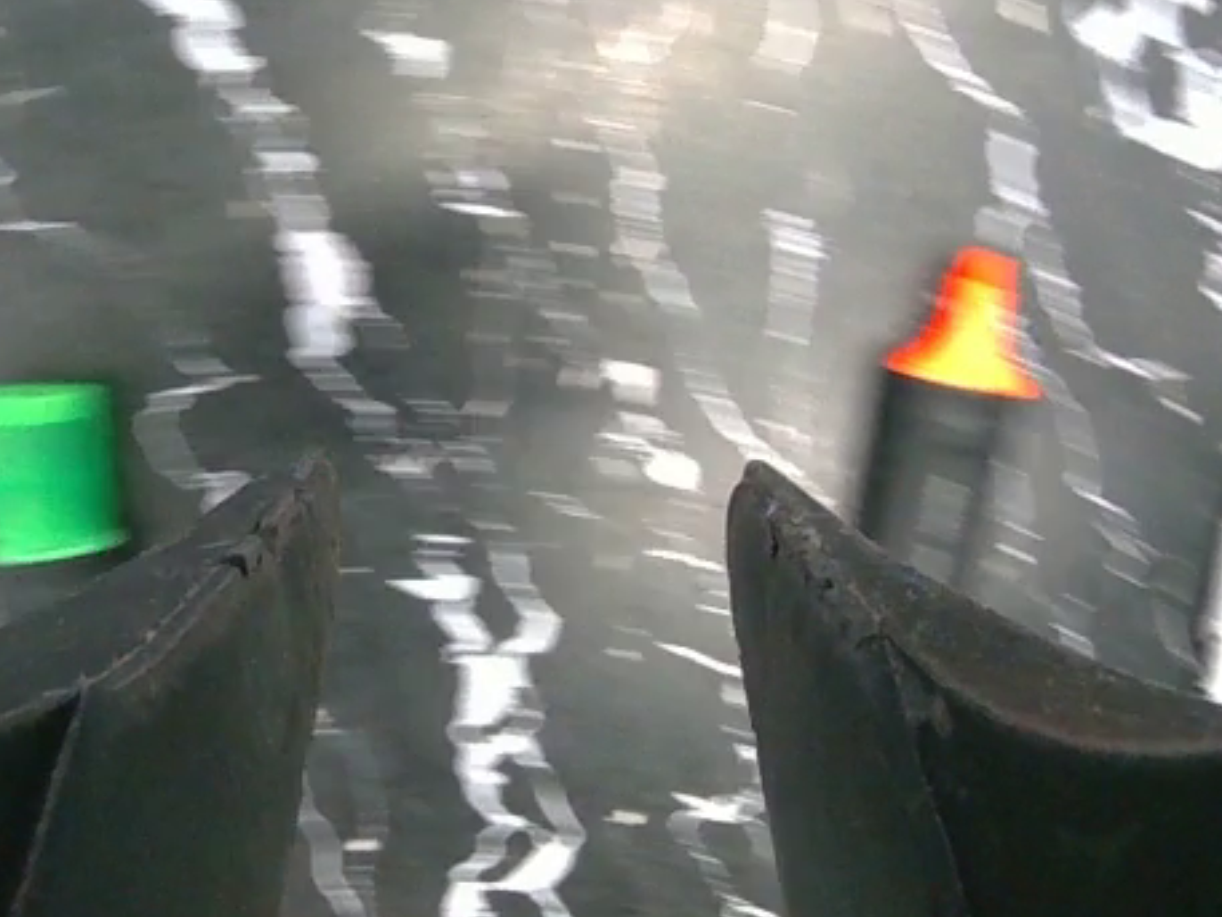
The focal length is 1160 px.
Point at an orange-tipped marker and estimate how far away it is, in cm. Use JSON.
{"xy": [955, 380], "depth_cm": 23.8}
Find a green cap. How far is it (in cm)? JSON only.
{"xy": [36, 445], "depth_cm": 23.2}
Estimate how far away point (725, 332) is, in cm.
24.9
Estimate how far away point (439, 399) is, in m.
0.249
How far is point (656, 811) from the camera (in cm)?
26.4
